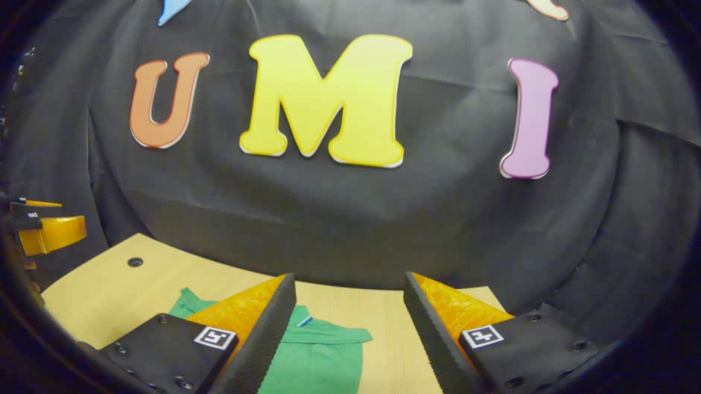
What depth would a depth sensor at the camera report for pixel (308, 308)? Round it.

The estimated depth of pixel (308, 308) from the camera is 0.48 m.

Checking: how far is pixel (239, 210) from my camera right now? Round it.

The distance between the lens and pixel (239, 210) is 0.51 m.

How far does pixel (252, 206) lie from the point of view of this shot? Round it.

Pixel (252, 206) is at a depth of 0.50 m.

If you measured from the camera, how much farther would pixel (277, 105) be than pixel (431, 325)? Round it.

From the camera, pixel (277, 105) is more distant than pixel (431, 325) by 0.35 m.

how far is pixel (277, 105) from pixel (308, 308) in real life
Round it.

The straight-line distance between pixel (308, 308) and pixel (277, 105) is 0.50 m.

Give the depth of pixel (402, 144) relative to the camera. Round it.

In this image, the depth of pixel (402, 144) is roughly 0.44 m.

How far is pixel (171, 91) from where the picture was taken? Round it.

Relative to the camera, pixel (171, 91) sits at a depth of 0.43 m.

